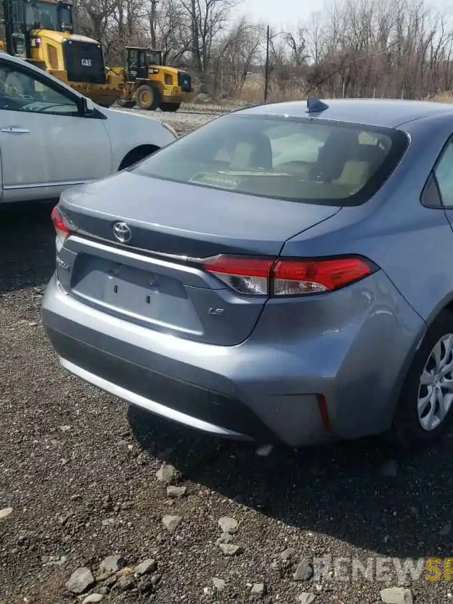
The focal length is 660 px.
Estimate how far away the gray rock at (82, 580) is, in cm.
240.0
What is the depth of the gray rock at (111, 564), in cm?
248.6
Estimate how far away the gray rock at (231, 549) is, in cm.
259.8
